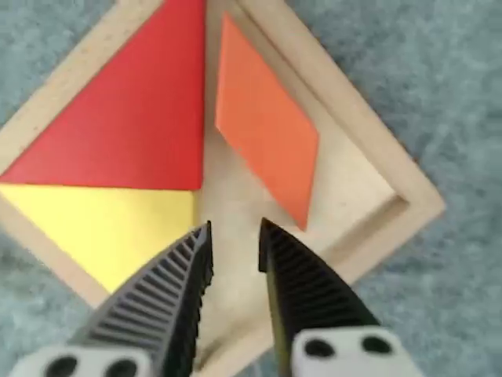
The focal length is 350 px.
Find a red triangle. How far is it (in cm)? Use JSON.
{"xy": [134, 117], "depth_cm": 12.2}
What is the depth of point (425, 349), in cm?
14.6
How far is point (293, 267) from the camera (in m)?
0.10
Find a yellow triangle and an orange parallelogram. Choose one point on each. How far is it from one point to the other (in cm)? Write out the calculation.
Yellow triangle: at (103, 228), depth ~ 12.9 cm
Orange parallelogram: at (267, 129), depth ~ 12.2 cm
Difference in the image plane ~ 6.8 cm
Depth difference = 12.9 - 12.2 = 0.7 cm
Straight-line distance = sqrt(difference in the image plane**2 + depth difference**2) = sqrt(6.8**2 + 0.7**2) = 6.8 cm
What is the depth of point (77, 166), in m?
0.12
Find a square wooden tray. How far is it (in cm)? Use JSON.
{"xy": [396, 206], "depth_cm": 13.3}
